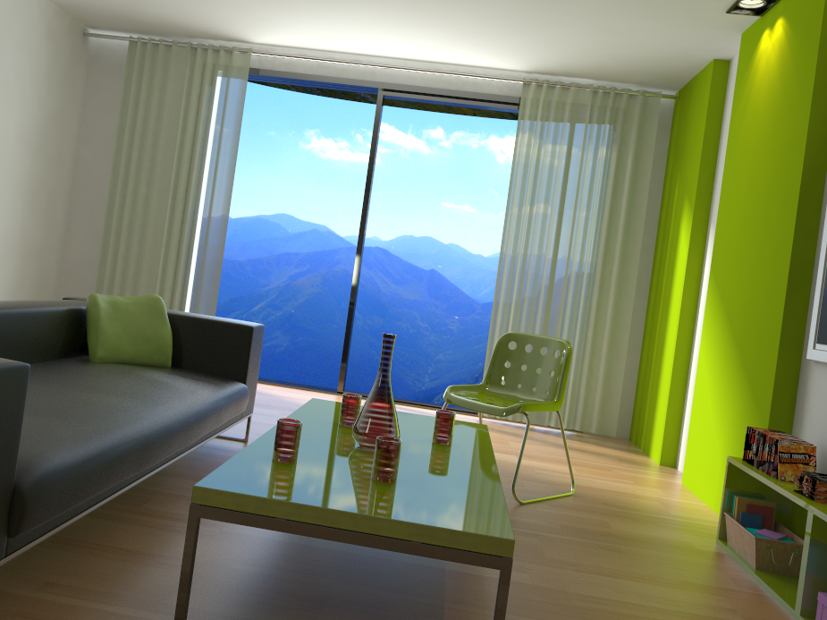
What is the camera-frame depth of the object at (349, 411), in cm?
311.1
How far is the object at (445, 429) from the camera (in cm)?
301.6
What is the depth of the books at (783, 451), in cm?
317.4
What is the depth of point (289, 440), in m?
2.361
